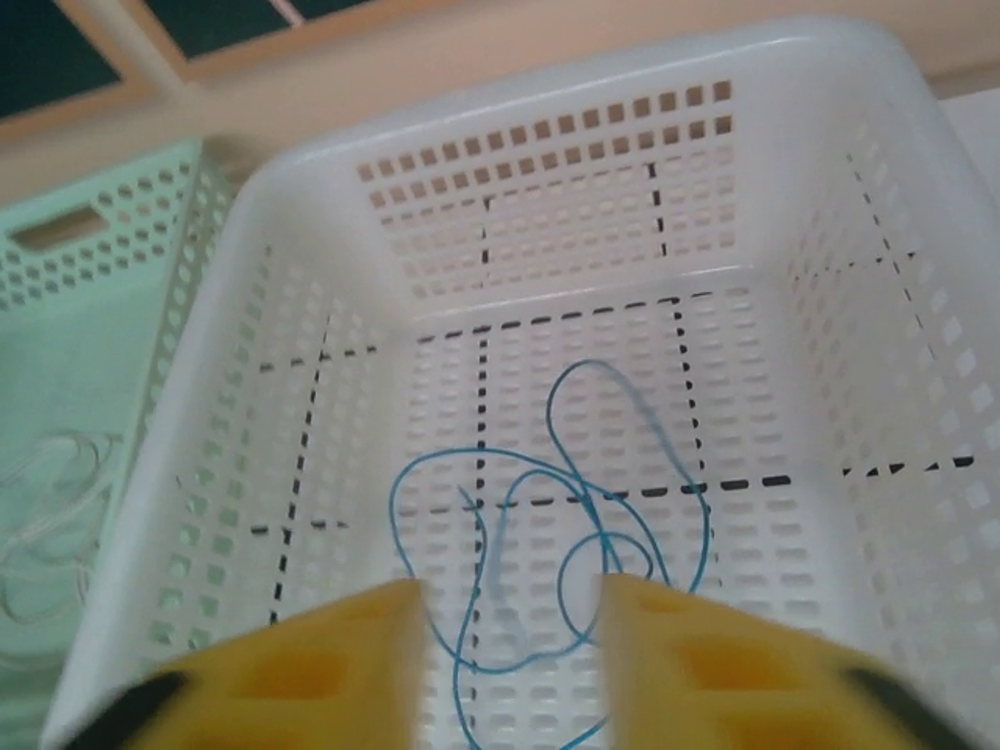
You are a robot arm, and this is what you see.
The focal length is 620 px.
Question: Which half of the frame is the worse place to drop a tool that must not touch the part of the teal basket at (105, 253), right or left?
A) right
B) left
Answer: B

Question: Would a person facing the camera need to reach to their right to get the teal basket at (105, 253)?
A) yes
B) no
Answer: A

